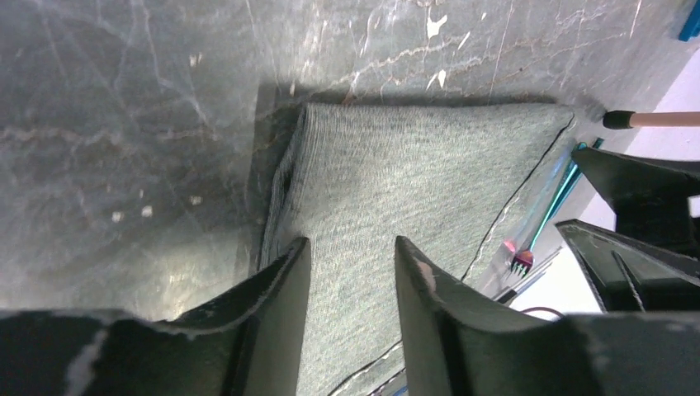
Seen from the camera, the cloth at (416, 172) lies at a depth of 177 mm.
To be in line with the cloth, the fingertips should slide 32 mm right.
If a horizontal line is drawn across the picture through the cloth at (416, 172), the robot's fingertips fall below it.
